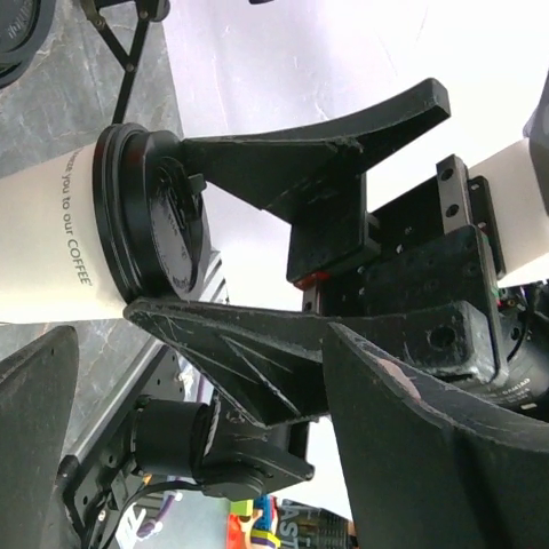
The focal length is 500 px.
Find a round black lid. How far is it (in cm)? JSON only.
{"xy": [148, 197], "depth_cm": 18.4}
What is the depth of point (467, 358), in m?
0.142
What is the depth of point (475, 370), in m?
0.142
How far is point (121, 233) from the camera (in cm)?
18.1
